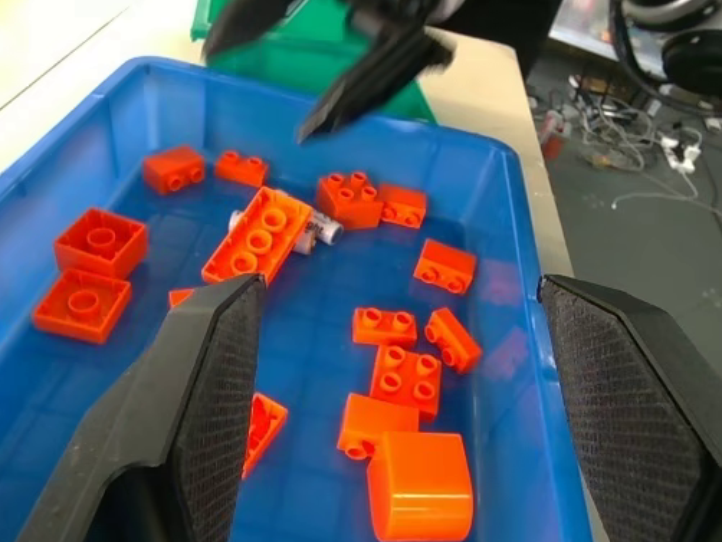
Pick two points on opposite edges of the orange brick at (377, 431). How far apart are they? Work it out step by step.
Physical size ~ 2.0 cm
Endpoints: (373, 453), (385, 401)
Size in the image = sqrt((385 - 373)**2 + (453 - 401)**2) = 53 px
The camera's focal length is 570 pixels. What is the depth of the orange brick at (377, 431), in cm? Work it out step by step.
Depth = focal length * physical size / size in the image = 570 * 2.0 / 53 = 21.5 cm
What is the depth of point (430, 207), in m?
0.358
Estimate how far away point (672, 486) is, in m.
0.063
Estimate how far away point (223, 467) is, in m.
0.075
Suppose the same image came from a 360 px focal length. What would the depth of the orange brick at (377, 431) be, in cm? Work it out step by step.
Depth = focal length * physical size / size in the image = 360 * 2.0 / 53 = 13.6 cm
